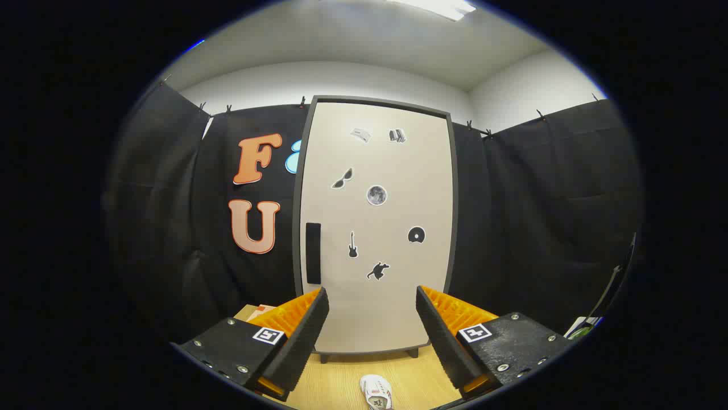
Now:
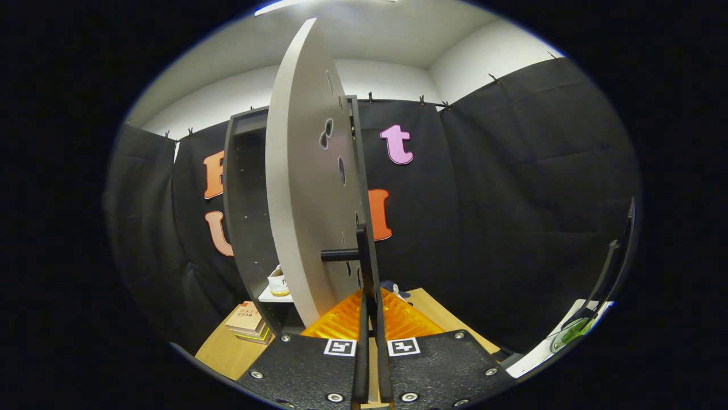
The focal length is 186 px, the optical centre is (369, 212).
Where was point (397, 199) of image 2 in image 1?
hidden
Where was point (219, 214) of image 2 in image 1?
[248, 204]
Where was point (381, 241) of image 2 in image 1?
hidden
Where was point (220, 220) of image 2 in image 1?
[247, 211]
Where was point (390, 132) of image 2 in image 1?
hidden
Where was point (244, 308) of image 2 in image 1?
[260, 305]
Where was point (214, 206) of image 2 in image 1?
[243, 194]
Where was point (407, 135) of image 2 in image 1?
hidden
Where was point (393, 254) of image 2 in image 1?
hidden
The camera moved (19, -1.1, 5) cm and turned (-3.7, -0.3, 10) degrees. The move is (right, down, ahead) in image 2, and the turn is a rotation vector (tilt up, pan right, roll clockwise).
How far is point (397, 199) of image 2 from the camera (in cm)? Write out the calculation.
Same point in image 1: hidden, so can't triangulate
Depth by eye ≈ 100.2 cm
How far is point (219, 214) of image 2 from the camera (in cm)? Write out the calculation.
Same point in image 1: (248, 204)
Lens distortion: too large to triangulate
Depth by eye ≈ 77.9 cm
